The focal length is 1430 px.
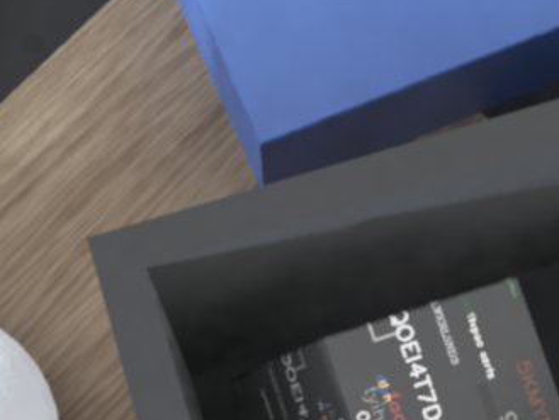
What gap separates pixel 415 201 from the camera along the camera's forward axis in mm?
418

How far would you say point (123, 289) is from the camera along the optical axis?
39.6 cm

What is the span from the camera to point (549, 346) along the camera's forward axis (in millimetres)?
559

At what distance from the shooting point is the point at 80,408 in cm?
55.8
